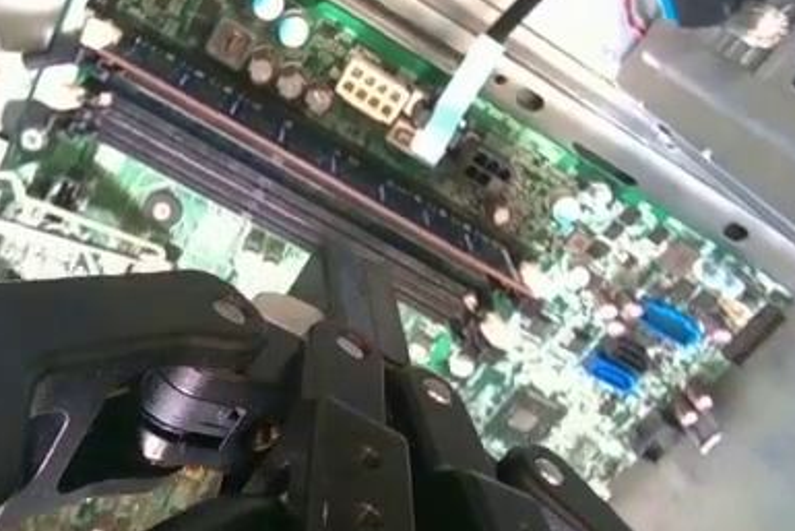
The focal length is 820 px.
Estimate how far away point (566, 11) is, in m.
0.241
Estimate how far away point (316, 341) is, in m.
0.122
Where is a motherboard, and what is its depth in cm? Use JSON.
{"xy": [228, 125], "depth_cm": 21.4}
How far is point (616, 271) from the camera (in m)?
0.266
